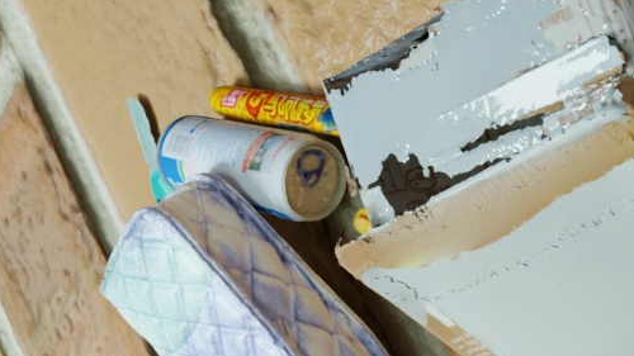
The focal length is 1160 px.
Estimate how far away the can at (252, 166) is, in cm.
73.3
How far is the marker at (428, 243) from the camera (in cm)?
65.7
